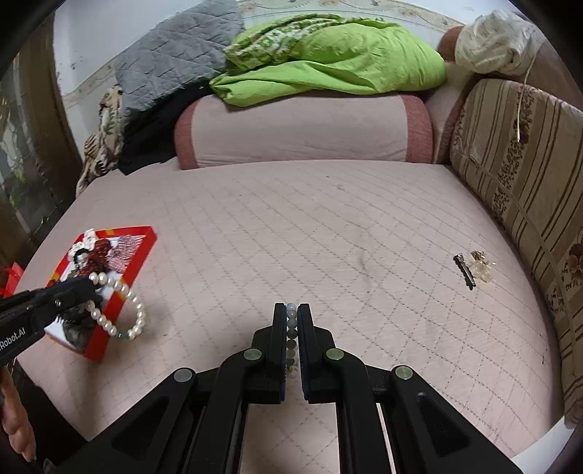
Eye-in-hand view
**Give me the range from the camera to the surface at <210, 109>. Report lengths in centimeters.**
Its depth is about 54.3 cm.

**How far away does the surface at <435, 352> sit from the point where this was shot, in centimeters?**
19.1 cm from the camera.

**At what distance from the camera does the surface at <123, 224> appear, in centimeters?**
42.8 cm, roughly.

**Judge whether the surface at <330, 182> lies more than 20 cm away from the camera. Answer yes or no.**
Yes

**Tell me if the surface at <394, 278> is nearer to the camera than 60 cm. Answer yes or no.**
Yes

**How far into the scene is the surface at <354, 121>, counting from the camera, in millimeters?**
It's about 503 mm away.

